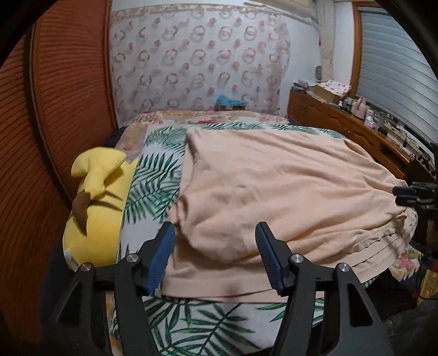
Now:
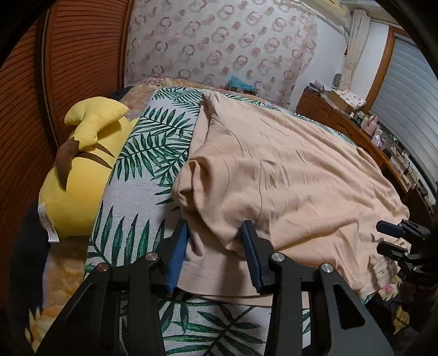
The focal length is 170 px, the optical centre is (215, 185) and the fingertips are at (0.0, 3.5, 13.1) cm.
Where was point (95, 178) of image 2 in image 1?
[110, 221]
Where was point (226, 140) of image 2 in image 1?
[206, 175]
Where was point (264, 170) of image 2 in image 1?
[236, 195]
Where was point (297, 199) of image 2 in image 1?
[269, 213]
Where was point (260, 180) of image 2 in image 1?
[233, 205]
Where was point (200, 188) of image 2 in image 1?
[183, 219]
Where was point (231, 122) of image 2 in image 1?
[211, 156]
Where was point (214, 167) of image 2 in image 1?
[193, 202]
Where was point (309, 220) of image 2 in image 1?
[281, 230]
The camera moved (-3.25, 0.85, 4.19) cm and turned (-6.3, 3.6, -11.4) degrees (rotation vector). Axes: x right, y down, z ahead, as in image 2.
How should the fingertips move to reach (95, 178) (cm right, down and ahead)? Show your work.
Same point in image 1: (110, 221)
Lens distortion: too large to triangulate
Estimated depth ~ 22.2 cm
Right of the camera ~ -19.2 cm
Down from the camera ~ -1.0 cm
Offset = (right, down, depth) - fingertips = (-19.2, -1.0, 22.2) - (0.0, 3.5, 13.1) = (-19.2, -4.5, 9.1) cm
If I closed now, would that point be between the fingertips? no
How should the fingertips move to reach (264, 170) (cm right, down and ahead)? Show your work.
Same point in image 1: (236, 195)
Lens distortion: too large to triangulate
Estimated depth ~ 16.2 cm
Right of the camera ~ 4.9 cm
Down from the camera ~ -1.4 cm
Offset = (right, down, depth) - fingertips = (4.9, -1.4, 16.2) - (0.0, 3.5, 13.1) = (4.9, -4.9, 3.1) cm
If I closed now, would that point be between the fingertips? no
